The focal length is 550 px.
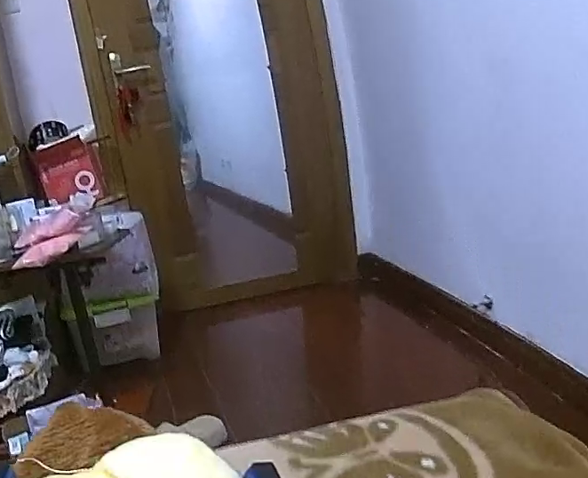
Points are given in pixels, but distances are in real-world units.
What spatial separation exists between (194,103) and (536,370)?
1467mm

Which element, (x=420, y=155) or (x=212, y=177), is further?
(x=212, y=177)

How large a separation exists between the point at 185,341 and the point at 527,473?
60.81 inches

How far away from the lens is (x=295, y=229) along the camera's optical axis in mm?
2175

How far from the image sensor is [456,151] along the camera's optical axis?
1.603m

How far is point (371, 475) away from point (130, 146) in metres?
1.667

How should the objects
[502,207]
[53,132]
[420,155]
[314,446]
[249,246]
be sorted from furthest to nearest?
[249,246] > [420,155] > [53,132] > [502,207] > [314,446]

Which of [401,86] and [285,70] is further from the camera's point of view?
[285,70]

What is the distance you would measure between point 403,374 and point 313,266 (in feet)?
2.569

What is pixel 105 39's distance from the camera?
1.776 meters

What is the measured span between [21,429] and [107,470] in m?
1.250

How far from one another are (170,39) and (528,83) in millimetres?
1269

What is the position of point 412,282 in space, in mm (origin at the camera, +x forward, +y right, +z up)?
(1966, 435, -145)

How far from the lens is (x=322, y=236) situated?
7.272 ft

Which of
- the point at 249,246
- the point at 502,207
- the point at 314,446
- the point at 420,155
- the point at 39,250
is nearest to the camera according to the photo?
the point at 314,446

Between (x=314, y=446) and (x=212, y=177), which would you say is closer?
(x=314, y=446)

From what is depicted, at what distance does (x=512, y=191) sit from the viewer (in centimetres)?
140.6

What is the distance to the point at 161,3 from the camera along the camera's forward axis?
6.163 ft

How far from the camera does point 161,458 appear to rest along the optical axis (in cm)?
9.9

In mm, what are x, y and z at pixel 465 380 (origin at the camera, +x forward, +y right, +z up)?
(1479, 506, -372)

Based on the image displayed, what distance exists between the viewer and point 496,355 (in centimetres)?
152.3

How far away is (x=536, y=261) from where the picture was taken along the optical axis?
1.353 meters

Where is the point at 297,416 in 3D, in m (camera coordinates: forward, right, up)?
(1.365, 0.019, -0.449)
